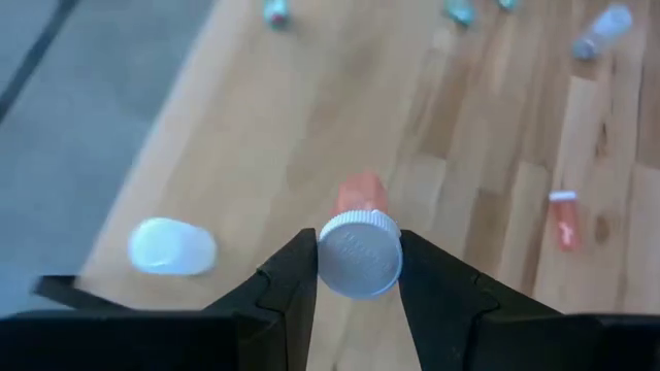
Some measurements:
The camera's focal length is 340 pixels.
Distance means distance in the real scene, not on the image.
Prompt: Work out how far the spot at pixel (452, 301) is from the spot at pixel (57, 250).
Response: about 154.3 cm

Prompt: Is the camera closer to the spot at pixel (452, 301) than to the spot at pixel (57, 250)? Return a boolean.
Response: true

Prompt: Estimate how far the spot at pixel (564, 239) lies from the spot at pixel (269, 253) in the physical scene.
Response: about 35.0 cm

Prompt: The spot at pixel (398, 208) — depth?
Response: about 40.3 cm

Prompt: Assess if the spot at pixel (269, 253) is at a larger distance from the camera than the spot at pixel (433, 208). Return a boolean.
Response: false

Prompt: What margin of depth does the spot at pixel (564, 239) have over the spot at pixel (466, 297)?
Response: about 32.4 cm

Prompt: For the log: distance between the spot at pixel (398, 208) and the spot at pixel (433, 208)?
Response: about 4.2 cm

